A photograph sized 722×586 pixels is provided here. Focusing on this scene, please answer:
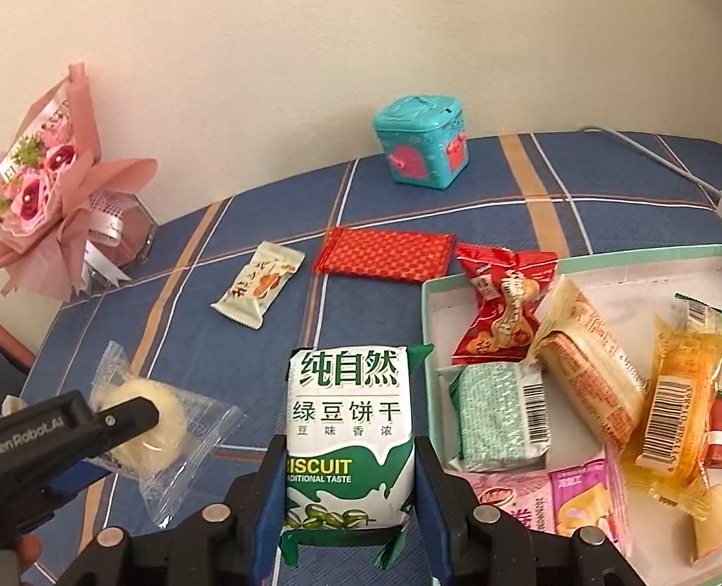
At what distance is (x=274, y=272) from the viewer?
1.114ft

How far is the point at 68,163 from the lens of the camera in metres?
0.35

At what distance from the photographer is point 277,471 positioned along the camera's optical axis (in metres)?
0.09

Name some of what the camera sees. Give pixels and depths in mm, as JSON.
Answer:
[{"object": "green biscuit pack", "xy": [349, 436], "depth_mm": 101}]

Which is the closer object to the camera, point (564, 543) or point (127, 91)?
point (564, 543)

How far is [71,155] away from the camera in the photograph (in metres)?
0.36

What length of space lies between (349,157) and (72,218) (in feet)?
1.22

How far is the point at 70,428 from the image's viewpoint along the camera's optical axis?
9.3 cm

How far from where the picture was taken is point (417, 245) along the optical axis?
31.2 cm

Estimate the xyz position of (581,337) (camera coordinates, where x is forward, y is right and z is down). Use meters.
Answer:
(0.162, 0.113, 0.019)

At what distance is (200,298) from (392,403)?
0.34 meters

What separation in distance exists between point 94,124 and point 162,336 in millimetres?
332

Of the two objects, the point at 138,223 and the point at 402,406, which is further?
the point at 138,223

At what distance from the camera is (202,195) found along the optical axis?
0.54m

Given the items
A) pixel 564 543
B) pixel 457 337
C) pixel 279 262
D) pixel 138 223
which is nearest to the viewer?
pixel 564 543

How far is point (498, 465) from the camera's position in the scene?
0.17 meters

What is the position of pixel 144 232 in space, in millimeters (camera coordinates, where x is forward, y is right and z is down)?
(538, -365, -117)

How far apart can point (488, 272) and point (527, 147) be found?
26.2 centimetres
